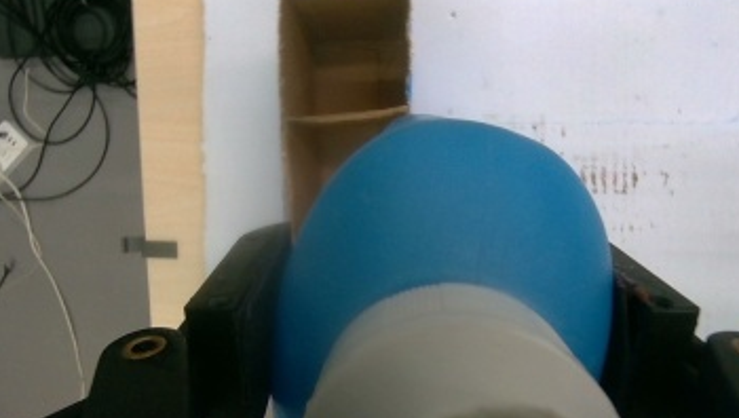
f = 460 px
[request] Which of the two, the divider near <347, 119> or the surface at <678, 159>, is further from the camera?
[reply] the surface at <678, 159>
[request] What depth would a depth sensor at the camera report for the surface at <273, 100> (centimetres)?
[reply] around 52.5 centimetres
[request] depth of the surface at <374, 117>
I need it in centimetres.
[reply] around 35.4 centimetres
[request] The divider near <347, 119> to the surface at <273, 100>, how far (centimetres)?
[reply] around 19.8 centimetres
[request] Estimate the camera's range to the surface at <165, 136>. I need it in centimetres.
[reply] around 54.9 centimetres
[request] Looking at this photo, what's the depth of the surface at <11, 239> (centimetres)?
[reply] around 127.8 centimetres
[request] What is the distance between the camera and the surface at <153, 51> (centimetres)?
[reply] around 54.1 centimetres
